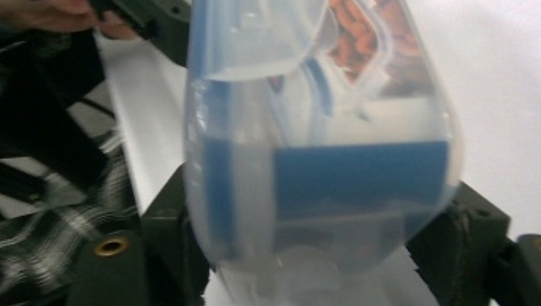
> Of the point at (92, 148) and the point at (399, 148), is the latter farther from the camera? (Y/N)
N
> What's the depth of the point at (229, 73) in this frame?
6.7 centimeters
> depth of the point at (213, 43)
7.1 centimeters
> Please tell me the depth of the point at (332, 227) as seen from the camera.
7.1 centimeters
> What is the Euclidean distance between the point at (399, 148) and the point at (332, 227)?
2.1 centimeters
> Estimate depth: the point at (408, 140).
6.4 centimeters
